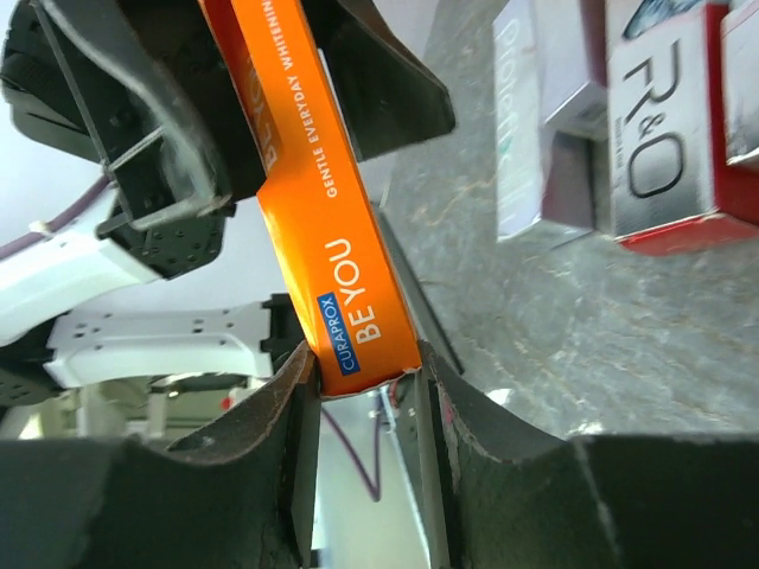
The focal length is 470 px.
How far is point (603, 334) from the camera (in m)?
0.25
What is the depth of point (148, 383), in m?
0.85
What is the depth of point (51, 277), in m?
0.33
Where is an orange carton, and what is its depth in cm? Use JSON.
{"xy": [340, 281], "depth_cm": 12.4}
